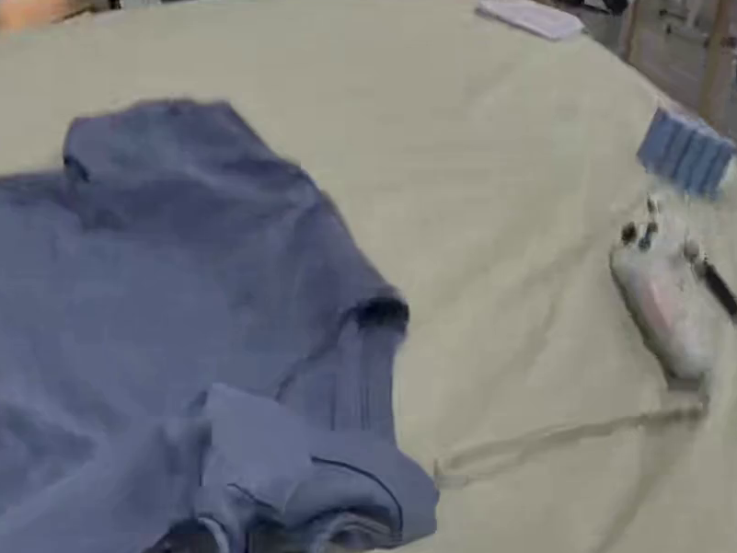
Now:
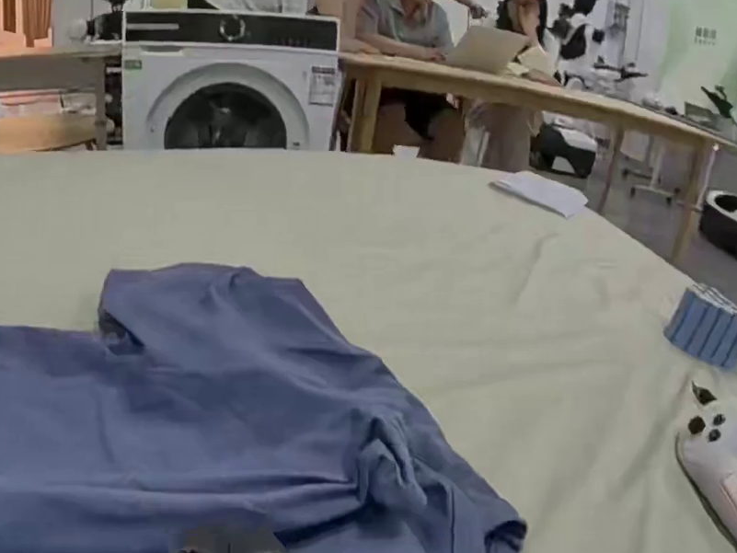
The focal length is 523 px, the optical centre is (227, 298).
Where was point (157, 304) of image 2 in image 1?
[103, 139]
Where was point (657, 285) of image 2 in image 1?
[634, 107]
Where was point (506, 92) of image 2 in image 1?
out of view
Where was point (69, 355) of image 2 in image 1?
[38, 192]
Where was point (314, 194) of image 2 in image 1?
[278, 28]
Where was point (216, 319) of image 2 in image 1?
[155, 143]
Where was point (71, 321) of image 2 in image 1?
[44, 164]
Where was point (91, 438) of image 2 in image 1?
[46, 252]
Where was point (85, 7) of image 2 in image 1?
out of view
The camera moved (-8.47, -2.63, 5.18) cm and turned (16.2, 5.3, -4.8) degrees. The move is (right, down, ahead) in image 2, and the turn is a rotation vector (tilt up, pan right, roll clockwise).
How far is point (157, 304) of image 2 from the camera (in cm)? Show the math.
In image 1: (103, 139)
Lens distortion: too large to triangulate
Depth ≈ 37.0 cm
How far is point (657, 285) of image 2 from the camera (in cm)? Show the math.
In image 1: (634, 107)
Lens distortion: too large to triangulate
Depth ≈ 54.0 cm
